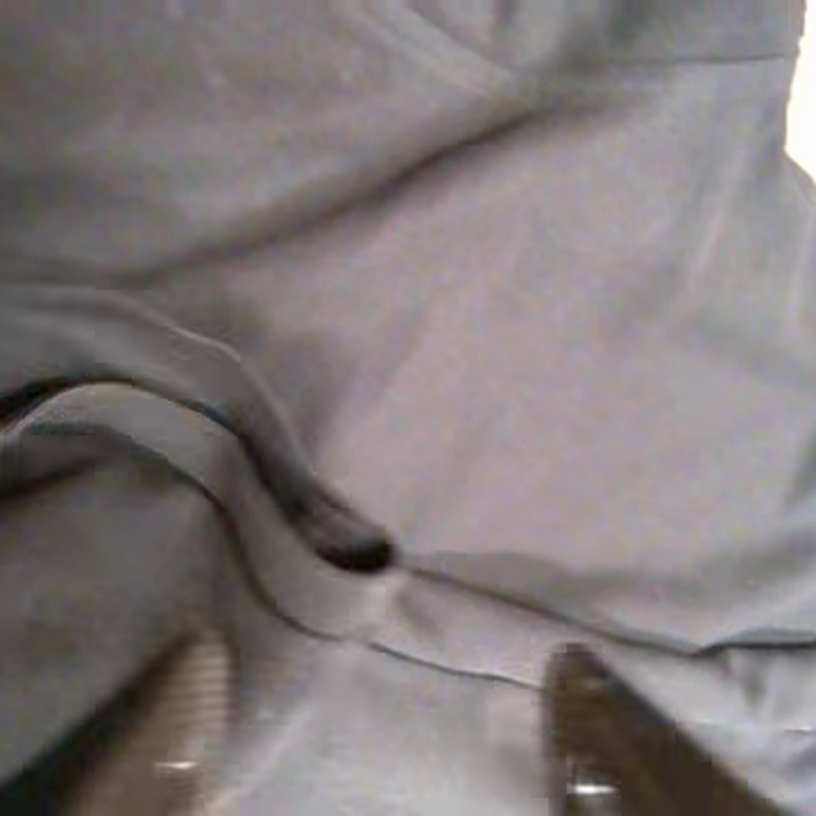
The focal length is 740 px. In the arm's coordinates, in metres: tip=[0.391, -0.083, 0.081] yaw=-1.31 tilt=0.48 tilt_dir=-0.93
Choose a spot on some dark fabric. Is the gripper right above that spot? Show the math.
Dark fabric: pixel (459, 207)
Spot straight below the gripper: (219, 456)
Gap right in the image ≈ 0.062 m
Gap up in the image ≈ 0.056 m
Image right, in the arm's axes = (cos(yaw), sin(yaw)) = (cos(-1.31), sin(-1.31)) = (0.258, -0.966)
Image up, in the arm's axes = (-sin(yaw), cos(yaw)) = (0.966, 0.258)
Move = gap right × image right + gap up × image up = 0.062 × (0.258, -0.966) + 0.056 × (0.966, 0.258) = (0.070, -0.045) m
New position = tip + move = (0.391, -0.083) + (0.070, -0.045) = (0.461, -0.128) m
Length of the move = √(0.070² + (-0.045)²) = 0.083 m
Lined up (within 0.02 m)? 0.083 ≥ 0.02, so no
